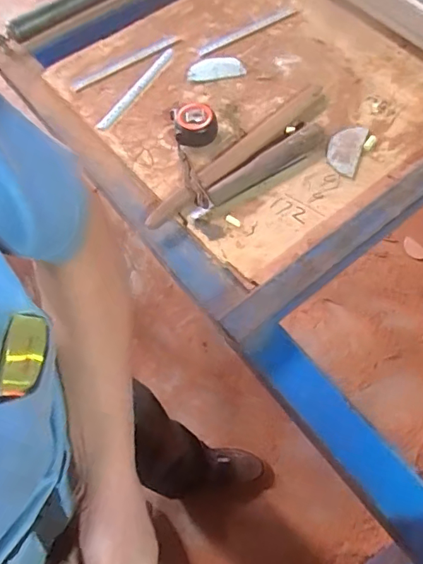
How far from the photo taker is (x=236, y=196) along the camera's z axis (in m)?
0.652

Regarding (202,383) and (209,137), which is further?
(202,383)

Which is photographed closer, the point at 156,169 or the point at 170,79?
the point at 156,169

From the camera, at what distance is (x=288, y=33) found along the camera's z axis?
2.604 ft

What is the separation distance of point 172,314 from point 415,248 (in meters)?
0.796

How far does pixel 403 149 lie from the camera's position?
2.151 feet

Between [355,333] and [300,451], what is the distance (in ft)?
1.285

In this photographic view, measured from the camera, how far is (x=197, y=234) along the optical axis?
2.092 feet

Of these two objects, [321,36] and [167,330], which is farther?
[167,330]

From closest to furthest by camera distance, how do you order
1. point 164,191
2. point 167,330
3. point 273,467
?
point 164,191 < point 273,467 < point 167,330

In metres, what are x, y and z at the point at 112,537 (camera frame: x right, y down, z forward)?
(-0.079, 0.207, 0.389)

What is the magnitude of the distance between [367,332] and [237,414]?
18.17 inches

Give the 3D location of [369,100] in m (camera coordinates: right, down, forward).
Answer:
(0.242, -0.277, 0.712)

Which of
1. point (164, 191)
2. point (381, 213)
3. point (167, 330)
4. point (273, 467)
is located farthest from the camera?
point (167, 330)

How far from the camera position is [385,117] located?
2.267 feet

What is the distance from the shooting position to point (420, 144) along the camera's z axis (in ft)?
2.135

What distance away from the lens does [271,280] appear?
566 millimetres

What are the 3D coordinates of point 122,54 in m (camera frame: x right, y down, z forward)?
(-0.148, -0.387, 0.836)

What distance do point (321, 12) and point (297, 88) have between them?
0.671 feet

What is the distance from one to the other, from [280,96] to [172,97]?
169 mm

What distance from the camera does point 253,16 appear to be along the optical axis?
2.702 feet

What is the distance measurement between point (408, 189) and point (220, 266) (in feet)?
0.870

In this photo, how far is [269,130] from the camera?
0.698 metres
